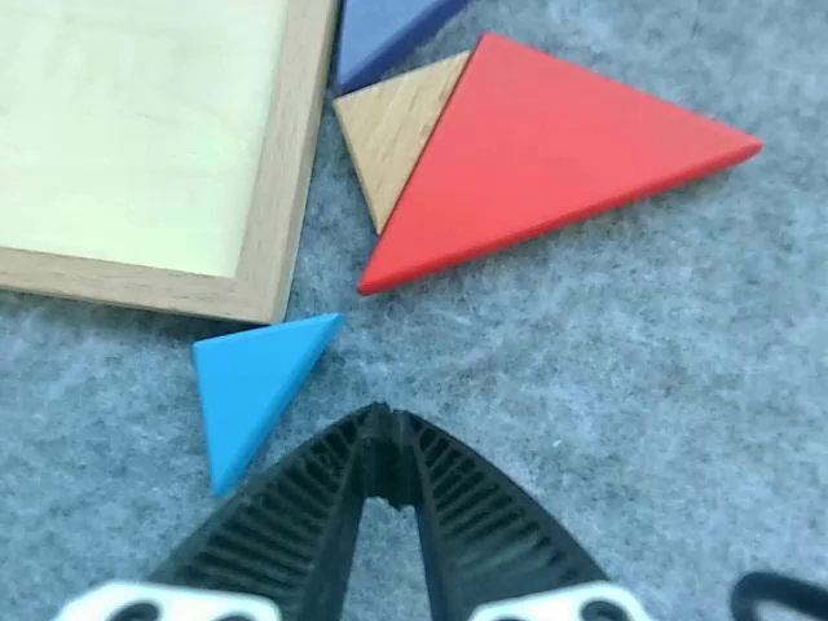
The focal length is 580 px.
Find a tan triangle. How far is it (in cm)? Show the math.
Location: (395, 136)
Opposite edges: (337, 98), (424, 143)
Span in the image = sqrt((424 - 337)**2 + (143 - 98)**2) = 98 px
Actual span ~ 2.3 cm
Depth = focal length * actual span / span in the image = 580 * 2.3 / 98 = 13.6 cm
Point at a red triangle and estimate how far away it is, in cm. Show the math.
Location: (544, 170)
Opposite edges: (494, 34), (562, 224)
Span in the image = sqrt((562 - 494)**2 + (224 - 34)**2) = 202 px
Actual span ~ 4.7 cm
Depth = focal length * actual span / span in the image = 580 * 4.7 / 202 = 13.5 cm
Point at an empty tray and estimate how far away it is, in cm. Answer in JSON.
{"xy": [291, 170], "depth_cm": 13.5}
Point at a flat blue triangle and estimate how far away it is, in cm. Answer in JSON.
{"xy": [252, 390], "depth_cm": 12.8}
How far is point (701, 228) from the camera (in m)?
0.135
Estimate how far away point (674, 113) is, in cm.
12.9
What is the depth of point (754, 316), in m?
0.132
